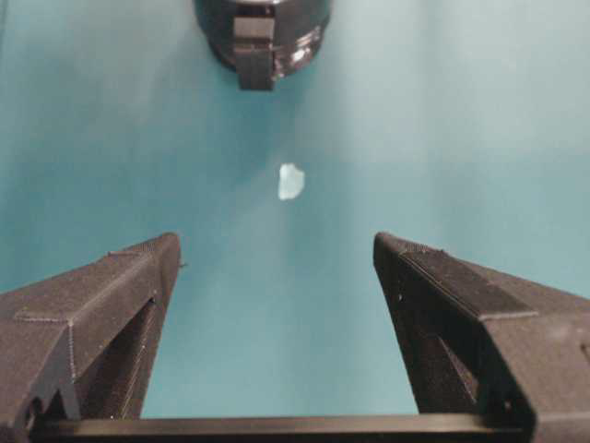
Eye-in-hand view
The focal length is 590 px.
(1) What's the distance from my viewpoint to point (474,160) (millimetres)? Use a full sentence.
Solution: The scene depth at point (474,160) is 292 mm.
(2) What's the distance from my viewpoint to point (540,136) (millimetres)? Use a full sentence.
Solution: The scene depth at point (540,136) is 296 mm.
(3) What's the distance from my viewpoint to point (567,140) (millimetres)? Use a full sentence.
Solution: The scene depth at point (567,140) is 295 mm.
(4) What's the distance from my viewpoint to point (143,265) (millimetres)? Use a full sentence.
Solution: The scene depth at point (143,265) is 131 mm.
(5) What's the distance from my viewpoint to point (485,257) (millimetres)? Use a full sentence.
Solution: The scene depth at point (485,257) is 277 mm.
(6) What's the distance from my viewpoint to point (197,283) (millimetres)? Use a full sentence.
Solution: The scene depth at point (197,283) is 274 mm.
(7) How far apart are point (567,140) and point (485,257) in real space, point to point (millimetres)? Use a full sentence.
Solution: In the real scene, point (567,140) and point (485,257) are separated by 77 mm, point to point.
